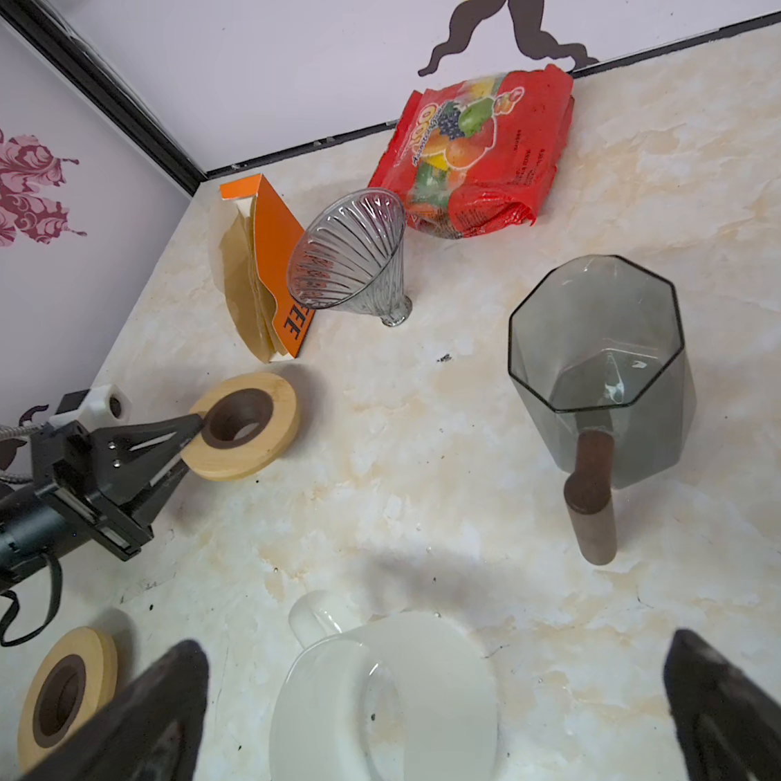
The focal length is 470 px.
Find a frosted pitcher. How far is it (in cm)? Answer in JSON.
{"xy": [336, 711], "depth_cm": 28.5}
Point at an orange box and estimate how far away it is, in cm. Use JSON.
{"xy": [270, 244], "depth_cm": 41.8}
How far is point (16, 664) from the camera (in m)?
0.46
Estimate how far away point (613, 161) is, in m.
0.39
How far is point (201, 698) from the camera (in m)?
0.09
